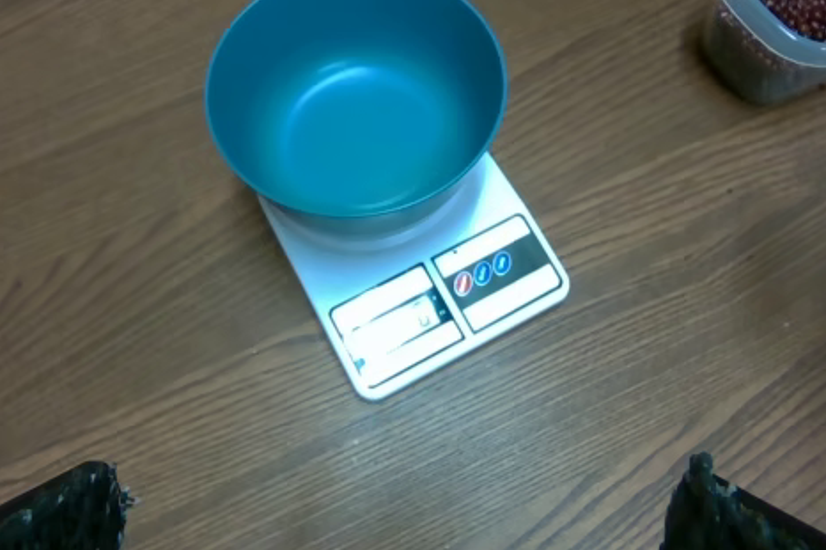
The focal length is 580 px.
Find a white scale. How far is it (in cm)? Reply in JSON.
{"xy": [419, 291], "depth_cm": 36.3}
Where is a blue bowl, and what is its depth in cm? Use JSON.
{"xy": [358, 70], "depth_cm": 39.0}
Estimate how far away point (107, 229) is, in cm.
40.6
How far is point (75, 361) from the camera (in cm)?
37.4
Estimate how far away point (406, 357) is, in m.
0.354
